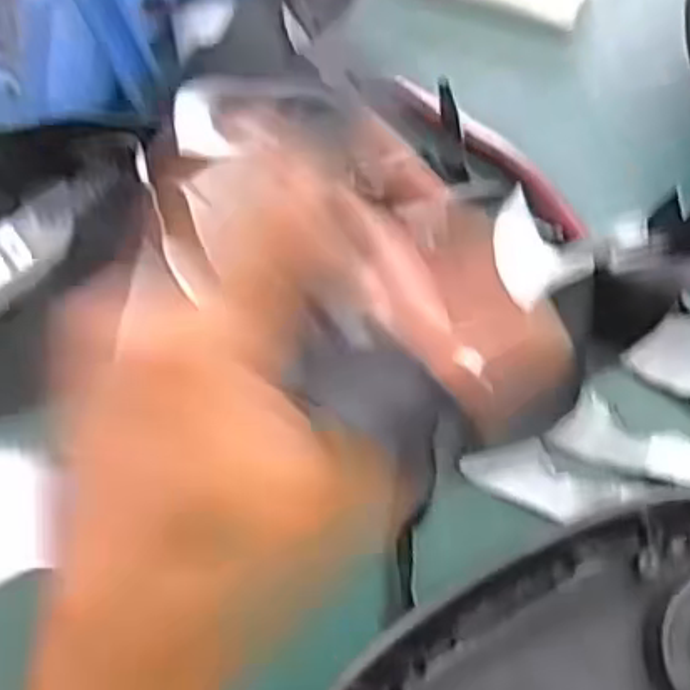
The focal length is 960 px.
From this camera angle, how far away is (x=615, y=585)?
0.894 ft

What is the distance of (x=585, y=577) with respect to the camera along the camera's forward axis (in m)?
0.28

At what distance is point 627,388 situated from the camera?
0.33 metres

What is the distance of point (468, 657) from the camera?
27.3cm

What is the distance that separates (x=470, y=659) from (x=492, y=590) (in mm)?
21

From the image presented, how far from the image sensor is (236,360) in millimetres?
188

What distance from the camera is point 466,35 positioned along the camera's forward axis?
1.313 feet

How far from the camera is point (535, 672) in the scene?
0.882ft

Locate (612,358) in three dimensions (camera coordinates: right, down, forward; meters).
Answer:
(0.096, 0.005, 0.337)

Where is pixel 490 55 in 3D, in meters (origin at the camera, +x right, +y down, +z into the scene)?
(0.060, -0.118, 0.398)

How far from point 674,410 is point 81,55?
0.824 ft

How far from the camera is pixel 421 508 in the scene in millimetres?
325

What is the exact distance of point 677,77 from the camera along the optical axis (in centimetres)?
37.8

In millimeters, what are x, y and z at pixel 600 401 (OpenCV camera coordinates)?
(90, 20, 332)
